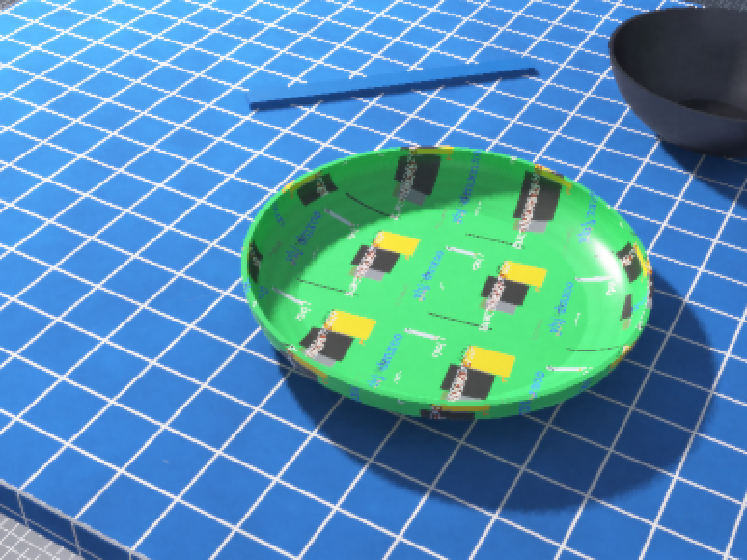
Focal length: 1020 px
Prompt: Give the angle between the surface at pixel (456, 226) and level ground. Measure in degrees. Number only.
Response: 0

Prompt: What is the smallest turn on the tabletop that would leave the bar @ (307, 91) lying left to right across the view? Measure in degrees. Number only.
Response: 17

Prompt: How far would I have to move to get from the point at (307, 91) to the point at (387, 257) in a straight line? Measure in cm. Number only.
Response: 20.7

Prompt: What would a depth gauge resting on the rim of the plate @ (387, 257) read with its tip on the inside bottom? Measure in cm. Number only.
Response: 2.9

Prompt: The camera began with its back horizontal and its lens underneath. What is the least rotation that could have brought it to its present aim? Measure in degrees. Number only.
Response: 50

